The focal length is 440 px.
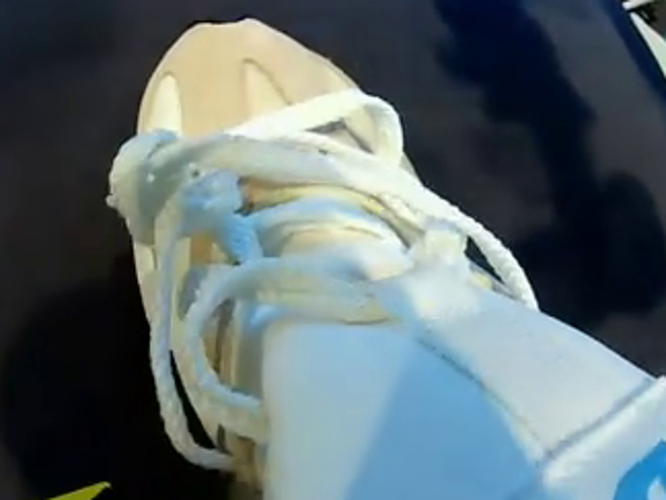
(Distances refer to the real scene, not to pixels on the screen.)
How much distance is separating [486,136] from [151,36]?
18.4cm

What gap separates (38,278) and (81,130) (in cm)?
7.1

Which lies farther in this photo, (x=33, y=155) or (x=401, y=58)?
(x=401, y=58)

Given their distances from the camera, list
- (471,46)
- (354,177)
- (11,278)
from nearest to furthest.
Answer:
(354,177) → (11,278) → (471,46)

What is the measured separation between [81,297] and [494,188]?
0.206m

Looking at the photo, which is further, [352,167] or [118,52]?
[118,52]

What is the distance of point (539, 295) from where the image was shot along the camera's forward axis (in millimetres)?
215

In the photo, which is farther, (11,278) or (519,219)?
(519,219)

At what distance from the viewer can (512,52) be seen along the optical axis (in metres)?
0.257

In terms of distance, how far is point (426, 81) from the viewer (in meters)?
0.227

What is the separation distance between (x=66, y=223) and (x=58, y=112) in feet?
0.193

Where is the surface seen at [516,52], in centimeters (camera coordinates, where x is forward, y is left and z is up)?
(25.9, -12.8, 13.9)

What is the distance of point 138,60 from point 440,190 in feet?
0.528

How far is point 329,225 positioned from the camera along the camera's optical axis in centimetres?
7.9

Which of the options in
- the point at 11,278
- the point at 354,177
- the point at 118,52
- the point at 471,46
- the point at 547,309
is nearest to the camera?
the point at 354,177

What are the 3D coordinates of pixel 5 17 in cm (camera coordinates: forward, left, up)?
(17.4, 17.9, 14.9)

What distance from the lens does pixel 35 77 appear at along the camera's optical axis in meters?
0.171

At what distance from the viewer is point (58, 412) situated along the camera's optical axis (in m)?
0.141

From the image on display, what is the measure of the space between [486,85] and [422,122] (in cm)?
6.2

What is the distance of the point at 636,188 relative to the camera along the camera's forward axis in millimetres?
266

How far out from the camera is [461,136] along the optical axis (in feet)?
0.732

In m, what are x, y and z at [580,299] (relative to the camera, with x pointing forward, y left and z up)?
(0.224, -0.145, -0.022)

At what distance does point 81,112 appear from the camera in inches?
6.80
